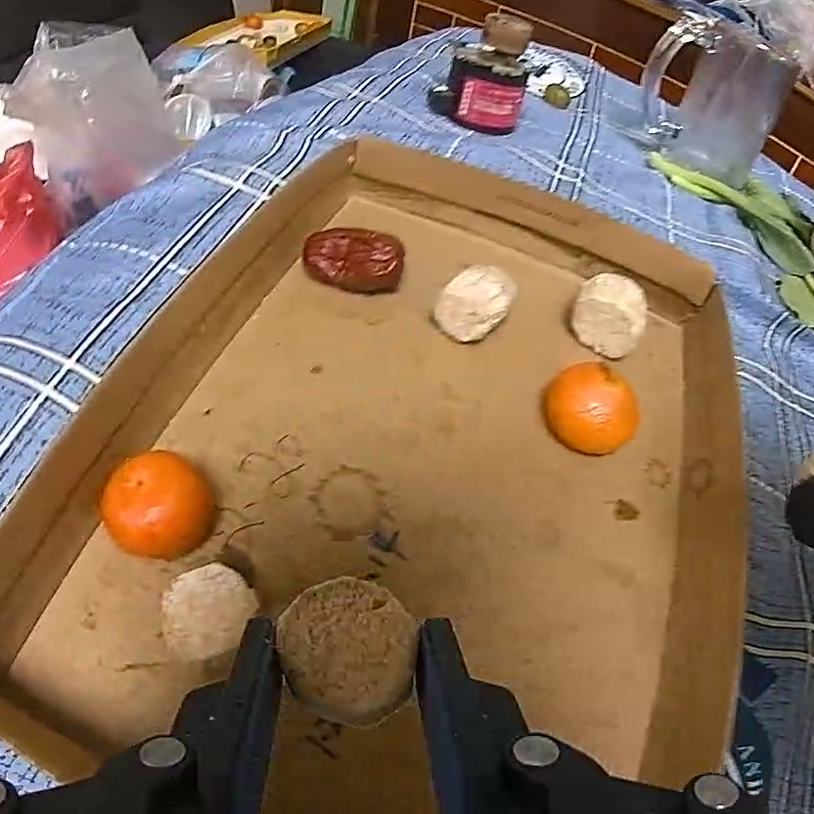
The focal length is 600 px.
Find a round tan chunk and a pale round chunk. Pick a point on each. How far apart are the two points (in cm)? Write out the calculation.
Round tan chunk: pixel (343, 639), depth ≈ 10.8 cm
Pale round chunk: pixel (610, 307), depth ≈ 23.3 cm
Gap in the image plane ≈ 15.2 cm
Depth gap = 23.3 − 10.8 = 12.5 cm
Total distance = √(gap in the image plane² + depth gap²) = √(15.2² + 12.5²) = 19.7 cm
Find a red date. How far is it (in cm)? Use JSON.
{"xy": [354, 259], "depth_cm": 23.8}
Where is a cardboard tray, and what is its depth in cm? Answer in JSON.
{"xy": [354, 440], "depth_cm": 21.1}
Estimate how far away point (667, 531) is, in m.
0.207
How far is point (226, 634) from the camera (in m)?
0.153
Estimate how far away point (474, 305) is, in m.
0.225
